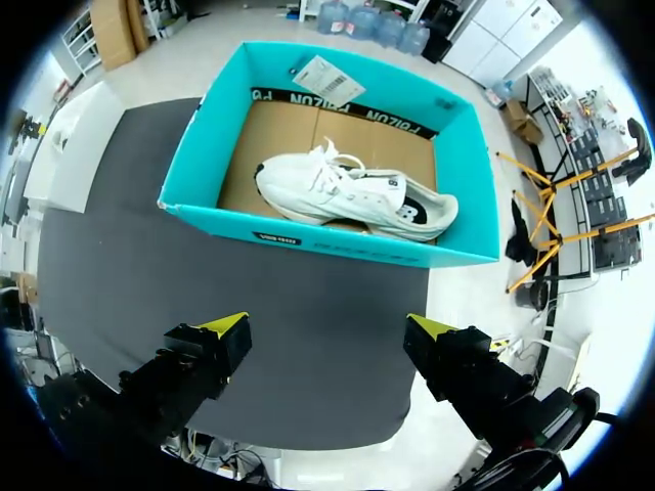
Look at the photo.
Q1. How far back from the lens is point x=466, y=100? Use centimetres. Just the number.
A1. 26.4

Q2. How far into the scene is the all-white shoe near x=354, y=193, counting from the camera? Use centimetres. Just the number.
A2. 24.8

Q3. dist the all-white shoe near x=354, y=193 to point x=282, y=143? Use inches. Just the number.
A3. 7.5

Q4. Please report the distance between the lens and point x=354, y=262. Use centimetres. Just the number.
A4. 34.6

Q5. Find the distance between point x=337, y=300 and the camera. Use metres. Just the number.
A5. 0.332

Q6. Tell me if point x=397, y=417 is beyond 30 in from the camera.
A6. No.

